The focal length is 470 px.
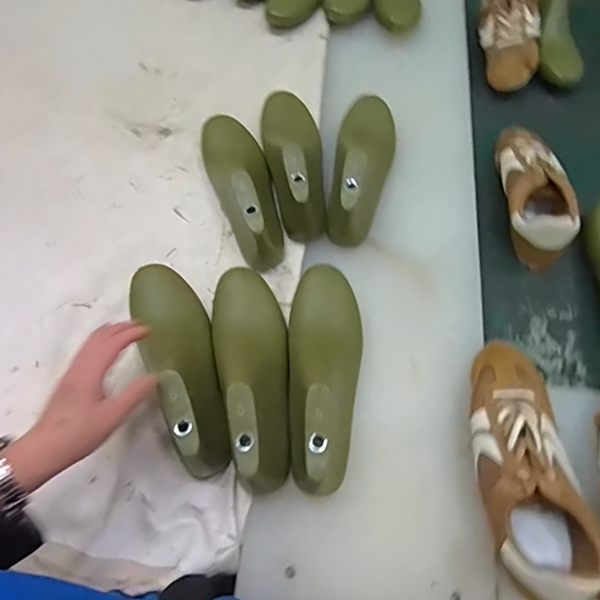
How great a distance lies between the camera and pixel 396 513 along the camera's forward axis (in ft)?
1.529

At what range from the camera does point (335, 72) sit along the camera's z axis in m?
0.747

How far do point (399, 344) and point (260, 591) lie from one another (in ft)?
0.948

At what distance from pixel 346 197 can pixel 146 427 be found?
0.342m

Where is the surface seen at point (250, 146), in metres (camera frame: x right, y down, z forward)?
(-0.072, -0.225, 0.689)

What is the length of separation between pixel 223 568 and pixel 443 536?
213mm

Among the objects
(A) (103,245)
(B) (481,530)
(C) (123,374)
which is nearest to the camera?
(C) (123,374)

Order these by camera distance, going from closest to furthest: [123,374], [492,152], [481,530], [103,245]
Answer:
1. [123,374]
2. [481,530]
3. [103,245]
4. [492,152]

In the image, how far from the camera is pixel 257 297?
0.541 metres

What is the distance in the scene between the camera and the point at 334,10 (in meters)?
0.812

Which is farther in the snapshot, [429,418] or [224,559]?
[429,418]

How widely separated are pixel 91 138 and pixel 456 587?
2.545 ft

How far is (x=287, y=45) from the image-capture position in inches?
31.63

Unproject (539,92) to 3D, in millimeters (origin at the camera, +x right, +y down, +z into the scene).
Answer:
(423, -368, 830)

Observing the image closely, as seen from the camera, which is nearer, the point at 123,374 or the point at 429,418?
the point at 123,374

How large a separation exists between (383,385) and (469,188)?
32.3 cm

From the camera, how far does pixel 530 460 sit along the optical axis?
440 millimetres

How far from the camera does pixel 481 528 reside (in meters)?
0.457

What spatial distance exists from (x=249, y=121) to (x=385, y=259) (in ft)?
1.090

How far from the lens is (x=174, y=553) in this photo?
451 millimetres

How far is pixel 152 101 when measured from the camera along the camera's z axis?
2.490 ft

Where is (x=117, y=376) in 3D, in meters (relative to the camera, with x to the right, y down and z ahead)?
(-0.158, 0.067, 0.409)
